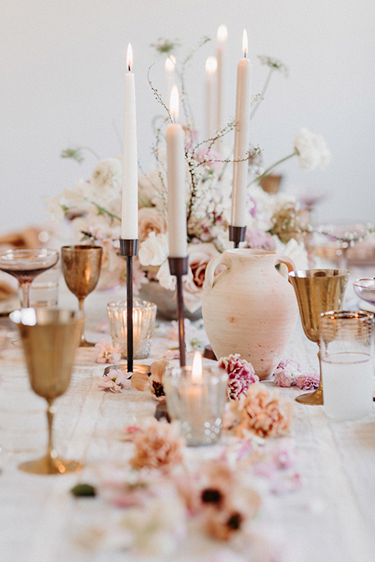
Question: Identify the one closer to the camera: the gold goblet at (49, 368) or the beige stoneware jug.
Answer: It's the gold goblet.

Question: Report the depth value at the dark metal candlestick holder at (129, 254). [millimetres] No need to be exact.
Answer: The depth is 1255 mm.

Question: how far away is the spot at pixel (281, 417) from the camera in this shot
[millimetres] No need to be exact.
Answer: Roughly 1050 mm from the viewpoint.

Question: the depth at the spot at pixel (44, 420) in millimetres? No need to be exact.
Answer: 990 mm.

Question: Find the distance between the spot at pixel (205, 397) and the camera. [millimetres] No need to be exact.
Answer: Depth: 1006 mm.

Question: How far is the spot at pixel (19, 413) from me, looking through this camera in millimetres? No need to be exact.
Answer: Roughly 985 mm from the viewpoint.

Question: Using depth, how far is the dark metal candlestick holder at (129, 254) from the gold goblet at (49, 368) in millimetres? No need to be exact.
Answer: The distance is about 334 mm.

